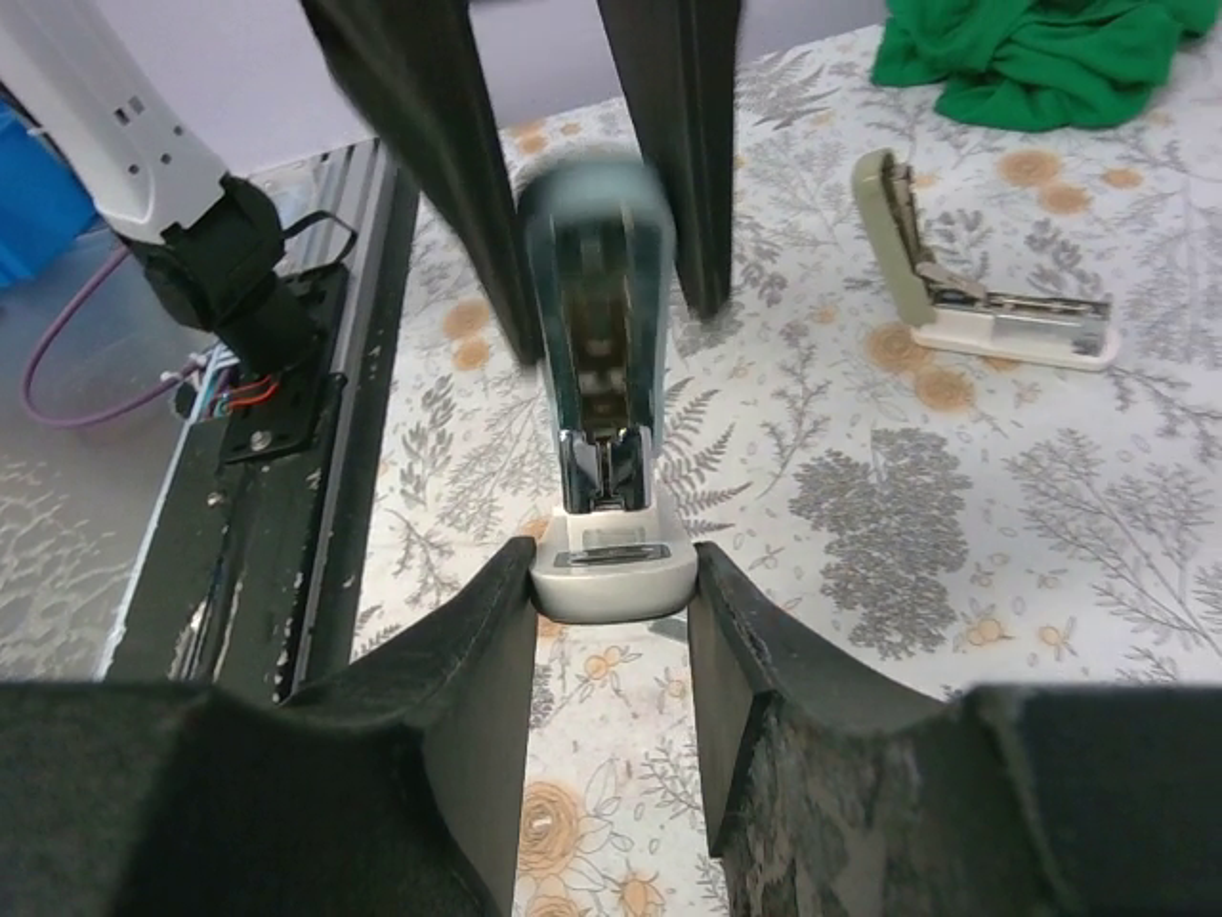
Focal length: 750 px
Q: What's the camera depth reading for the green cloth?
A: 511 mm
